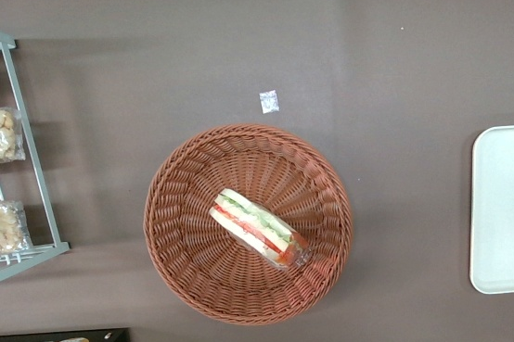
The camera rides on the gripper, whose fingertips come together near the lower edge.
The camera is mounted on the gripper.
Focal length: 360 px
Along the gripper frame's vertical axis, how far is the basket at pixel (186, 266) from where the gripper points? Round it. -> It's 8 cm down in the gripper's frame.
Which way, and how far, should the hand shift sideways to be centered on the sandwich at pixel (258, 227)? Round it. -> My estimate is 4 cm to the left.
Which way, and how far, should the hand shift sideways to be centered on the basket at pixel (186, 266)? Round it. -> My estimate is 16 cm to the left.
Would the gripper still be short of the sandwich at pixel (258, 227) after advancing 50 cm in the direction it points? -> No
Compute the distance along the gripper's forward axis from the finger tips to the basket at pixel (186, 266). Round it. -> I'd say 38 cm.
